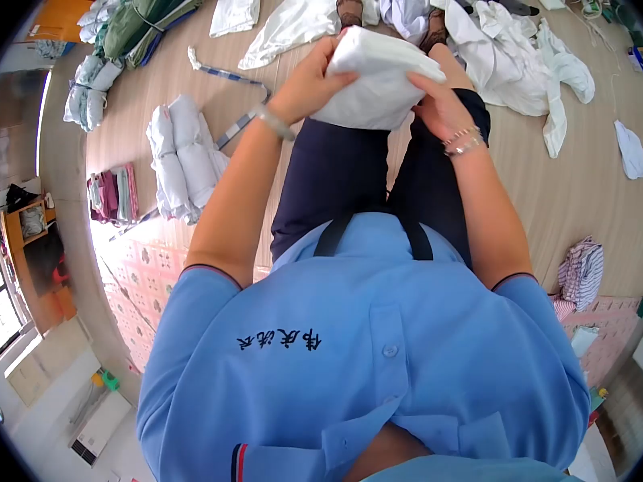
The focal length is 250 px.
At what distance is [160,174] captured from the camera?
24.38 inches

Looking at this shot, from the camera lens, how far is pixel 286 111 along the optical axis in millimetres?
247

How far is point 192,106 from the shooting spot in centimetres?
63.5

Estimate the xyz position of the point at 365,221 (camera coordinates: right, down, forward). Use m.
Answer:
(0.062, -0.028, 0.345)

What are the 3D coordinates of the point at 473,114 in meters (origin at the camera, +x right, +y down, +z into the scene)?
(0.283, -0.238, 0.352)

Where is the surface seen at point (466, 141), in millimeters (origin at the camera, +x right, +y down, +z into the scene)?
(204, -143, 285)

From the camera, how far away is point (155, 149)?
607 mm

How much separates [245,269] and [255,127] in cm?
18.1

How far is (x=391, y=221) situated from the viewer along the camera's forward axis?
350 mm

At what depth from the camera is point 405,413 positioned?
0.416 ft

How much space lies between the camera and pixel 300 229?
0.42 metres

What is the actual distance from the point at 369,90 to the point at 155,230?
1026 millimetres

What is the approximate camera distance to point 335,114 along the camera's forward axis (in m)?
0.32

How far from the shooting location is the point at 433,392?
0.13 metres
